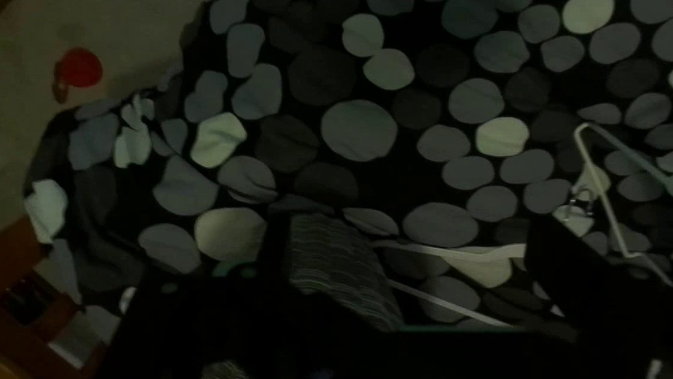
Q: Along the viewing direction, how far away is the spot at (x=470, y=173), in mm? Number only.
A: 518
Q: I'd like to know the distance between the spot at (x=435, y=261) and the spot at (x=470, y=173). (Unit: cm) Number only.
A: 13.9
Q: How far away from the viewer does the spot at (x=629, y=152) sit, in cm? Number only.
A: 49.1
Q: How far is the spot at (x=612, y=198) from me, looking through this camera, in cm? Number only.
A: 53.8
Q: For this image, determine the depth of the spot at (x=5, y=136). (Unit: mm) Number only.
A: 1511
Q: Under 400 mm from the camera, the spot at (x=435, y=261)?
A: no
